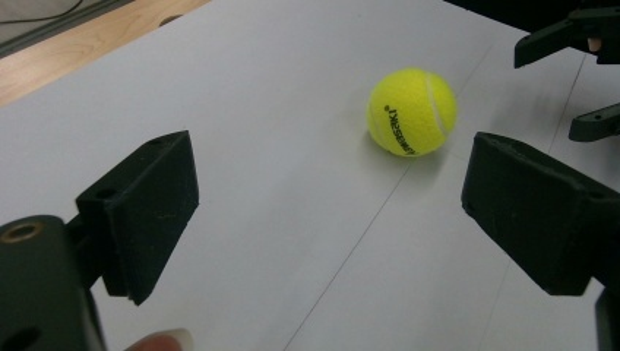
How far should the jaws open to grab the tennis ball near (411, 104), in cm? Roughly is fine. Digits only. 6
